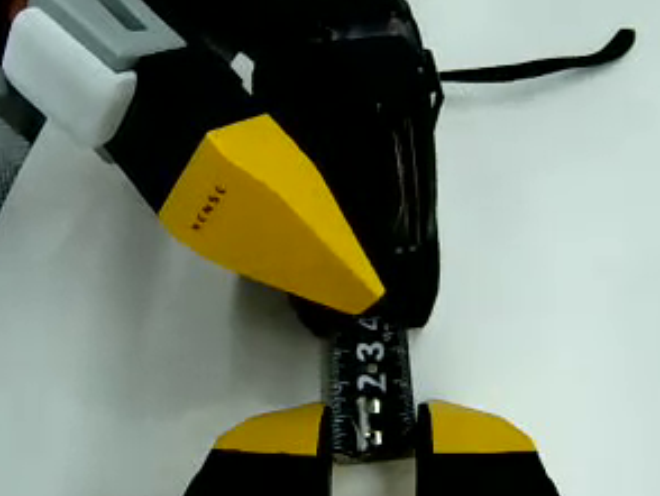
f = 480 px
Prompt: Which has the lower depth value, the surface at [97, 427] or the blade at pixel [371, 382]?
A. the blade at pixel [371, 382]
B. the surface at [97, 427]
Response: A.

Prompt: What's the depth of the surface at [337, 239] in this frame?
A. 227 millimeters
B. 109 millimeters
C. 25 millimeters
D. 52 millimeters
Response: B.

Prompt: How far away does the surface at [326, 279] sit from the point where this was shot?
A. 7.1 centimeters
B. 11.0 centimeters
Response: B.

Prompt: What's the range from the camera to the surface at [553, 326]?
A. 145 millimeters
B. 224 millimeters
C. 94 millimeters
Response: A.

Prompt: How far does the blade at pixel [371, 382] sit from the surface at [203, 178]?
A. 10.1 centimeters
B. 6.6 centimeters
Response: B.

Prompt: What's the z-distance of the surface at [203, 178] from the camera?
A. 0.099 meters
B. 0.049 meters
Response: A.

